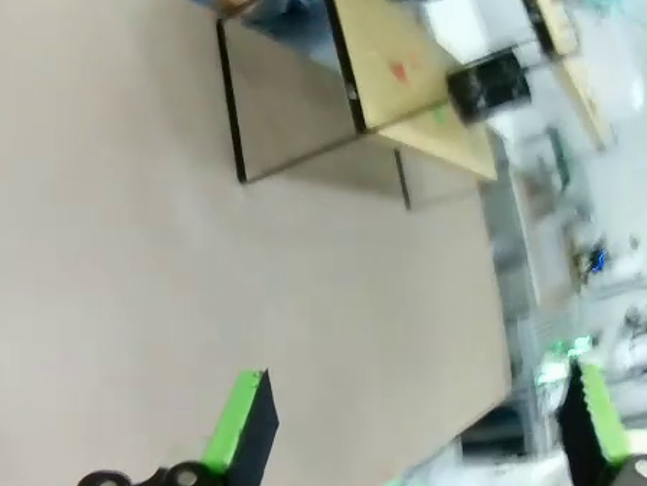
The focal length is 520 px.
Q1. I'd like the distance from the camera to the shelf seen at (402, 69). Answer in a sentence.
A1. The depth of the shelf seen at (402, 69) is 563 mm.

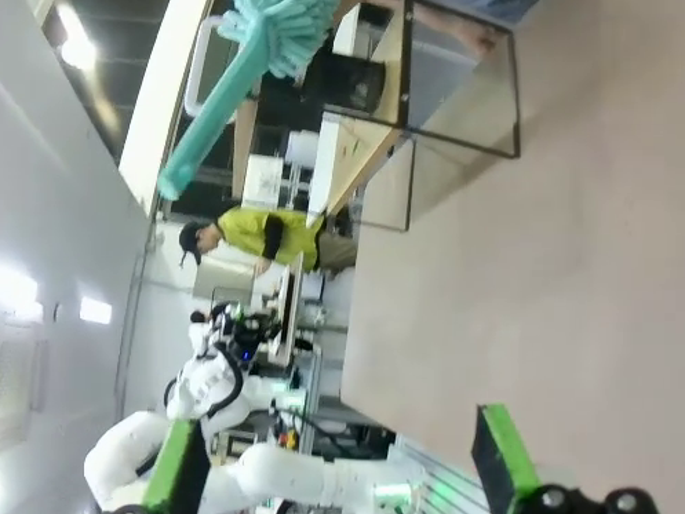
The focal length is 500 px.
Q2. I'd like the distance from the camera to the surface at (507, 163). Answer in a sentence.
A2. The depth of the surface at (507, 163) is 602 mm.

